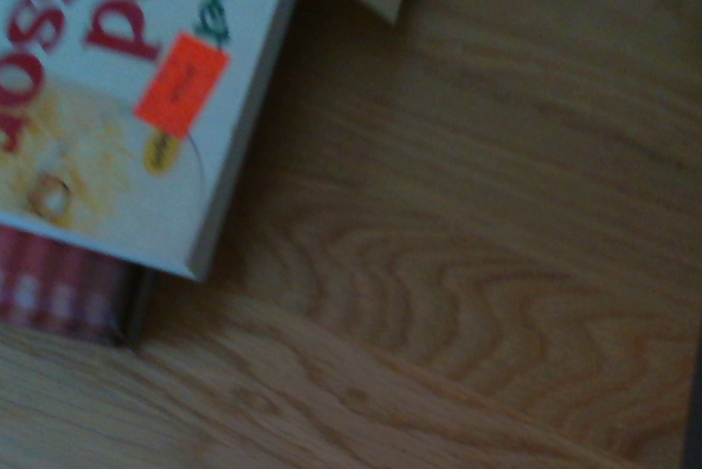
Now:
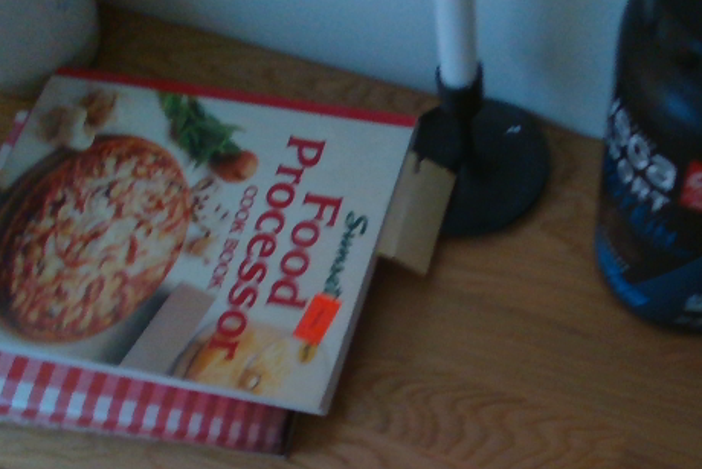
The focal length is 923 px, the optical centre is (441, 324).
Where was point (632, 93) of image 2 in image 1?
out of view
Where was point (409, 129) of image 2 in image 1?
out of view
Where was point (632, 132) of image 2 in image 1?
out of view
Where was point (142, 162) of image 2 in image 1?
out of view
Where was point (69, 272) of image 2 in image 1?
out of view
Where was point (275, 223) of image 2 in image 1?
out of view
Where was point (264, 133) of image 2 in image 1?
out of view
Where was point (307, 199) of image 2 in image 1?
out of view
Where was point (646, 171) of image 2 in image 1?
out of view
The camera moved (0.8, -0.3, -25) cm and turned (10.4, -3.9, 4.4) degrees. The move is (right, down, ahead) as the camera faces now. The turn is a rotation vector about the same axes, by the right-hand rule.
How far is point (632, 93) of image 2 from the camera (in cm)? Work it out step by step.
Match in image 1: out of view, so can't triangulate
Depth by eye ≈ 40.7 cm
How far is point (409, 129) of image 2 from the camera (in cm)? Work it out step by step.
Match in image 1: out of view, so can't triangulate
Depth by eye ≈ 60.0 cm
